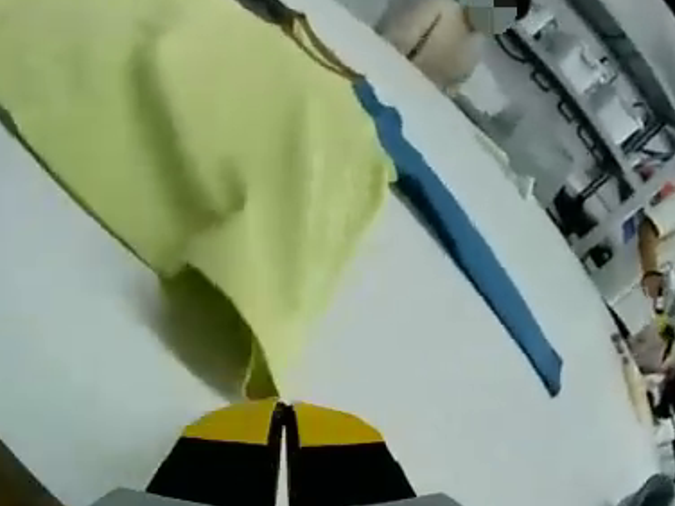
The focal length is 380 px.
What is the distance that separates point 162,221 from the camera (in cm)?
15.4

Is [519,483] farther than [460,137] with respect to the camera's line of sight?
No

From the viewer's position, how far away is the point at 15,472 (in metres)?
0.07

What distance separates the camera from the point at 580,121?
7.462 feet

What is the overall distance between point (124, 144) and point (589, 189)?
2999mm

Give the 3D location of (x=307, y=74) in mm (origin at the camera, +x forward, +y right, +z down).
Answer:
(374, -26, -190)

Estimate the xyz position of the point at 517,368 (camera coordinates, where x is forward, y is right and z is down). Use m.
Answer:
(0.322, 0.174, 0.109)

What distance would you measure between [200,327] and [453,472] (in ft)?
0.55

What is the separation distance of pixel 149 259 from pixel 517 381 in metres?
0.32

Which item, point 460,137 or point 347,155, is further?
point 460,137

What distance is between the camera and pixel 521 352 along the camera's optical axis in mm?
346

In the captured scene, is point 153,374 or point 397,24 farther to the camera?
point 397,24

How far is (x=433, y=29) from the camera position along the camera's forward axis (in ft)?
4.23

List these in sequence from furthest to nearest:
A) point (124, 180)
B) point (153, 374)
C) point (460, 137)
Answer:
point (460, 137) → point (124, 180) → point (153, 374)

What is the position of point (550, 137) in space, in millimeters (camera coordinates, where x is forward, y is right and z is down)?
(1602, 1070, -533)

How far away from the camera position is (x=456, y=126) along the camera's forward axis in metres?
0.82

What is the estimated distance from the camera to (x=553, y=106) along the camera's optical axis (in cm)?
232.0

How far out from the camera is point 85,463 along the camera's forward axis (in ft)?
0.28

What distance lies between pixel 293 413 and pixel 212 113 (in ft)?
0.64

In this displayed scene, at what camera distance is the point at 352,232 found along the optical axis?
0.25 m

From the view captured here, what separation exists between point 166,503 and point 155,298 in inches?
3.69

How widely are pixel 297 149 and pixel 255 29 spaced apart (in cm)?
21.8

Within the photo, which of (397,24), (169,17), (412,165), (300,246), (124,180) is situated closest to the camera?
(124,180)
